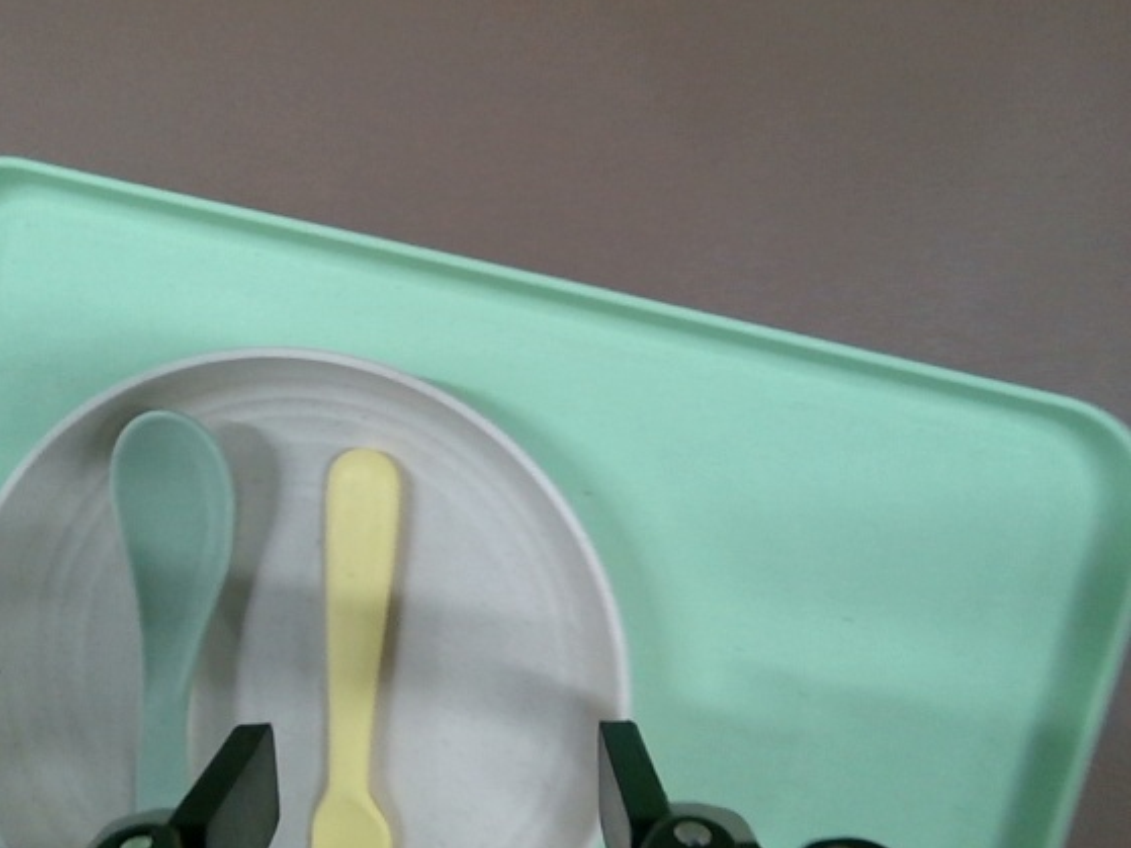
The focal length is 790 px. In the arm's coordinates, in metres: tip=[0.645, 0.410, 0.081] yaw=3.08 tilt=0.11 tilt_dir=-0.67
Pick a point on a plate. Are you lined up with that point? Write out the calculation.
Plate: pixel (484, 612)
Going straight down, the gripper lands at: (474, 649)
Error right in the picture ≈ 0.003 m
Error up in the picture ≈ 0.011 m
Picture right, in the arm's axes = (cos(yaw), sin(yaw)) = (cos(3.08), sin(3.08)) = (-0.998, 0.062)
Picture up, in the arm's axes = (-sin(yaw), cos(yaw)) = (-0.062, -0.998)
Move = error right * picture right + error up * picture up = 0.003 * (-0.998, 0.062) + 0.011 * (-0.062, -0.998) = (-0.004, -0.011) m
Target = tip + move = (0.645, 0.410) + (-0.004, -0.011) = (0.641, 0.399) m
Distance to move = sqrt((-0.004)^2 + (-0.011)^2) = 0.012 m
Lined up (within 0.02 m)? 0.012 < 0.02, so yes
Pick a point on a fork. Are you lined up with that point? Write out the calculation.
Fork: pixel (359, 652)
Going straight down, the gripper lands at: (474, 649)
Error right in the picture ≈ -0.035 m
Error up in the picture ≈ 0.000 m
Picture right, in the arm's axes = (cos(yaw), sin(yaw)) = (cos(3.08), sin(3.08)) = (-0.998, 0.062)
Picture up, in the arm's axes = (-sin(yaw), cos(yaw)) = (-0.062, -0.998)
Move = error right * picture right + error up * picture up = -0.035 * (-0.998, 0.062) + 0.000 * (-0.062, -0.998) = (0.035, -0.002) m
Target = tip + move = (0.645, 0.410) + (0.035, -0.002) = (0.680, 0.408) m
Distance to move = sqrt(0.035^2 + (-0.002)^2) = 0.035 m
Lined up (within 0.02 m)? 0.035 >= 0.02, so no
